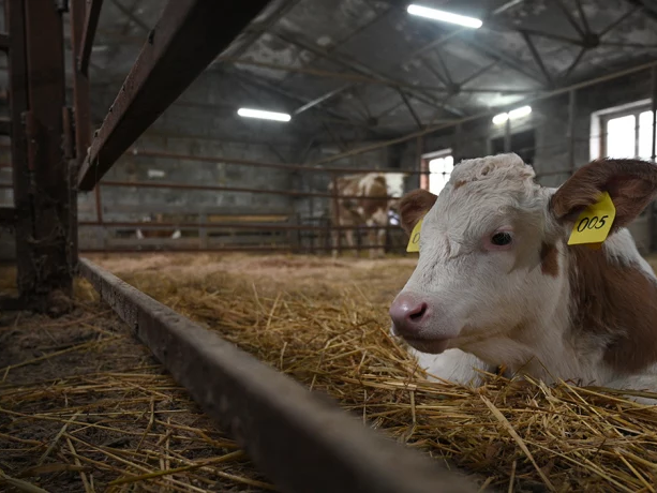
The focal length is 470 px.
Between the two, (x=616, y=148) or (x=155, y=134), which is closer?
(x=616, y=148)

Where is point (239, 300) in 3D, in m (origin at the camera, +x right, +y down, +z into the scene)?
(-0.57, 0.35, 3.05)

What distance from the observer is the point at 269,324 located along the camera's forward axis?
238 centimetres

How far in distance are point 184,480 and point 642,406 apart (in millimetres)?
1226

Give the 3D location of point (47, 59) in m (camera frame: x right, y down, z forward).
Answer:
(-1.51, -1.01, 2.59)

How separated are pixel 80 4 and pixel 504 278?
2.38m

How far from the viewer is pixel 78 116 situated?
246cm

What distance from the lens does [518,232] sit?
153 cm

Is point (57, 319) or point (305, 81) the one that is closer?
point (57, 319)

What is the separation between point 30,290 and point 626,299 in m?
2.85

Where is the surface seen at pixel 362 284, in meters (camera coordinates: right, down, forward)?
(0.31, 0.34, 4.12)

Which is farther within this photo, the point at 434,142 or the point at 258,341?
the point at 434,142

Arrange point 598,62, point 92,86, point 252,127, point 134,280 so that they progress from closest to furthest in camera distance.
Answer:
point 134,280, point 598,62, point 92,86, point 252,127

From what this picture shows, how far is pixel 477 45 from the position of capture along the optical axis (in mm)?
10644

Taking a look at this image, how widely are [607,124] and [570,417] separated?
40.2 ft

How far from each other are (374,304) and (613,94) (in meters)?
11.0

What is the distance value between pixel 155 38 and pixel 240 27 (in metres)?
0.29

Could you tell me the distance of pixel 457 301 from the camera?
140 centimetres

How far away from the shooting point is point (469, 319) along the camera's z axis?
1412 mm

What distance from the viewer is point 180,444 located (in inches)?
43.3

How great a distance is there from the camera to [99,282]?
2175 mm

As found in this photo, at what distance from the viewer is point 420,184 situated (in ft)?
48.1

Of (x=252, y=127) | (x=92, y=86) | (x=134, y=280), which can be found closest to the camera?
(x=134, y=280)
